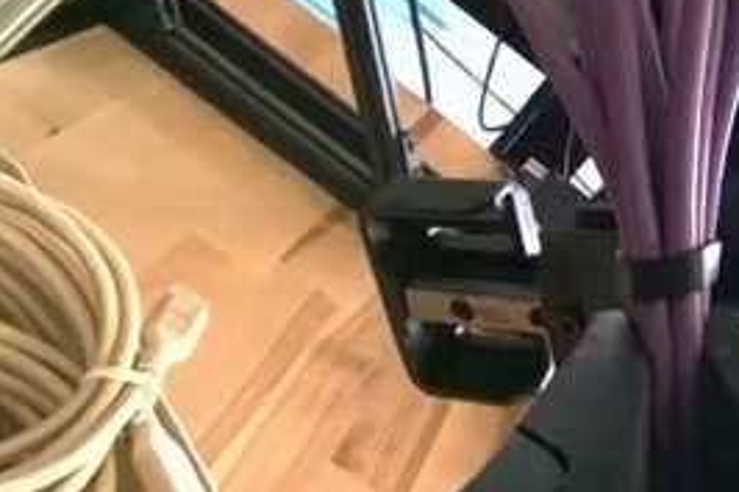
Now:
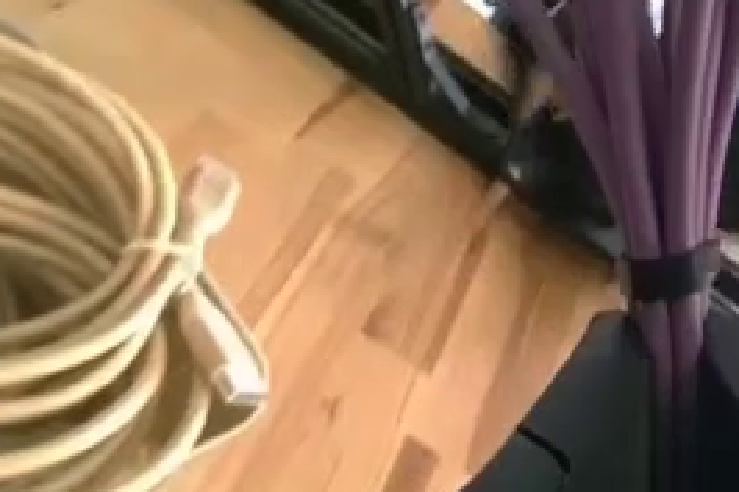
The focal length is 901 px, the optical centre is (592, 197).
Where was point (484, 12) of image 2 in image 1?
[480, 139]
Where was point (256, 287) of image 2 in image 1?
[224, 417]
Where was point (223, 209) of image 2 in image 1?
[189, 337]
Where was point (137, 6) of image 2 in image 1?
[132, 133]
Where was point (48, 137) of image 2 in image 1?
[22, 264]
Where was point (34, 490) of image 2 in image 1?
out of view
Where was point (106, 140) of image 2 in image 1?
[77, 267]
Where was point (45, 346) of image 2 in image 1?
out of view
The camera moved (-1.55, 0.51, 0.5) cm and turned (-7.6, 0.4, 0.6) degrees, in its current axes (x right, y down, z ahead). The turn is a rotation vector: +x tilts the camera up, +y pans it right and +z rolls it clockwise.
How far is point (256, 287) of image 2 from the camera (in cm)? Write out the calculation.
Match in image 1: (224, 417)
Lens distortion: small
Corrected for the turn = (224, 417) rotated by (7.6, -0.4, -0.6) degrees = (227, 298)
Disparity in x = 227 - 256 = -29 px
Pixels from centre = 227 - 592 = -365 px
Depth = (focal length × move right - pixels from centre × move ahead) / disparity = (901 × (-1.55) - (-365) × 0.5) / (-29) = (-1396.55 - (-182.5)) / (-29) = -1214.05 / (-29) = 41.9 cm
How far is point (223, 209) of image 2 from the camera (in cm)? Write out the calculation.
Match in image 1: (189, 337)
Lens distortion: small
Corrected for the turn = (189, 337) rotated by (7.6, -0.4, -0.6) degrees = (187, 221)
Disparity in x = 187 - 223 = -36 px
Pixels from centre = 187 - 592 = -405 px
Depth = (focal length × move right - pixels from centre × move ahead) / disparity = (901 × (-1.55) - (-405) × 0.5) / (-36) = (-1396.55 - (-202.5)) / (-36) = -1194.05 / (-36) = 33.2 cm
